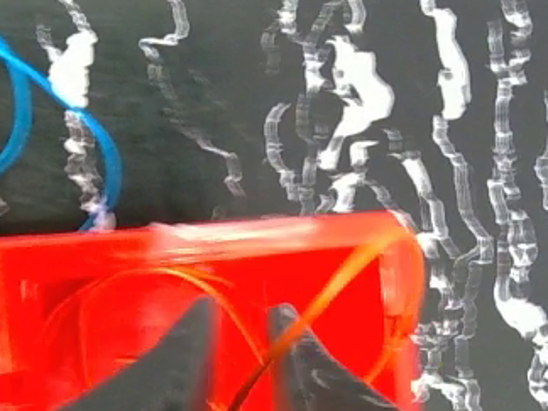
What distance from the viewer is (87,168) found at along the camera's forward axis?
24.0 cm

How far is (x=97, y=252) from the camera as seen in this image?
15.9 cm

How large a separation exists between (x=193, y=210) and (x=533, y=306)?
0.614 feet

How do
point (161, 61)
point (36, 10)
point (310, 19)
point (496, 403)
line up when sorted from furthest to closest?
point (496, 403) > point (310, 19) > point (161, 61) > point (36, 10)

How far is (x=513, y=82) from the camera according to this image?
1.114 feet

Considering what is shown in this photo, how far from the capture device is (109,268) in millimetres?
160

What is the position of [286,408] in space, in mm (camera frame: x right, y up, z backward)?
(2, -34, -110)

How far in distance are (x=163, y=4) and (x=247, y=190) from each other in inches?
3.14

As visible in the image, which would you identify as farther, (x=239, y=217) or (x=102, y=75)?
(x=239, y=217)

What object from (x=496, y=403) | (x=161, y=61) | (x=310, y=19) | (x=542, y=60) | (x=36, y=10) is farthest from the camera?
(x=542, y=60)

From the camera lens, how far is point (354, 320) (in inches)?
8.33

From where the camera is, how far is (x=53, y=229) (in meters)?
0.23

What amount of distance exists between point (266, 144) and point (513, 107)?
0.14m

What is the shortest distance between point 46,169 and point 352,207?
0.425 ft

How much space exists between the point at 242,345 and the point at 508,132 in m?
0.18

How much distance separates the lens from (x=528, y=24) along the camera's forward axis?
0.35 meters

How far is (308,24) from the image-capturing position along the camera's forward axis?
287 millimetres

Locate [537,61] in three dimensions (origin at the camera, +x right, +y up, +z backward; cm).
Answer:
(13.6, 7.4, -34.8)

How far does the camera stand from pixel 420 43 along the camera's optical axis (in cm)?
31.4

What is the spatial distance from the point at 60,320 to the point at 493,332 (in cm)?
20.6

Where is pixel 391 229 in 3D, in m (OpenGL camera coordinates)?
(0.035, -0.007, -0.200)

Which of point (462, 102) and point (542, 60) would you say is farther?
point (542, 60)
